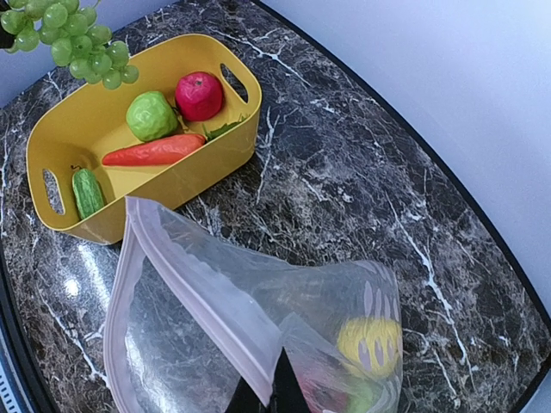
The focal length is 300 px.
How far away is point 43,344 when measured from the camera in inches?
12.61

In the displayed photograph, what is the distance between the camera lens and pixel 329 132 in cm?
44.4

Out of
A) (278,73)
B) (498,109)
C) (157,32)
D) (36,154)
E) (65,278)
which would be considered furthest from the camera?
(157,32)

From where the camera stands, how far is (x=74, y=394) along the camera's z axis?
297mm

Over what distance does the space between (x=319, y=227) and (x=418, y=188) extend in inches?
6.73

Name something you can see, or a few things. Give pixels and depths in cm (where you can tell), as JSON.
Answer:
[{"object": "yellow tub", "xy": [185, 179], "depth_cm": 33.3}, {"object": "clear zip-top bag", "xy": [258, 310]}, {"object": "small green vegetable", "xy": [87, 191], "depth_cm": 36.6}, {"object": "pale zipper", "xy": [190, 293]}, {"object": "yellow lemon", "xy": [370, 344]}]

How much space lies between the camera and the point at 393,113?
0.465m

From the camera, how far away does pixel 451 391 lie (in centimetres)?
29.9

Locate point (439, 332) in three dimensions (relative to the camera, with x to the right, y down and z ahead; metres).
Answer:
(0.236, 0.172, 0.332)

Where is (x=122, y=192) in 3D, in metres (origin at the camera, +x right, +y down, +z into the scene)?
(-0.216, -0.022, 0.405)

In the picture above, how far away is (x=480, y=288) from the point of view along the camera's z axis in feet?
1.148

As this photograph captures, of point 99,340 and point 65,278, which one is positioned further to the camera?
point 65,278

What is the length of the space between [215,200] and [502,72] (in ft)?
1.401

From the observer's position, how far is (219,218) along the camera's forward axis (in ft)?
1.293

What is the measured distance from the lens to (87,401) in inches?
11.61

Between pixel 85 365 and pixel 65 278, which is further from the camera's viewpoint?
pixel 65 278

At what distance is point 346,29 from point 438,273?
0.443 meters

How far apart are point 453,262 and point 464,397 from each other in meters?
0.204
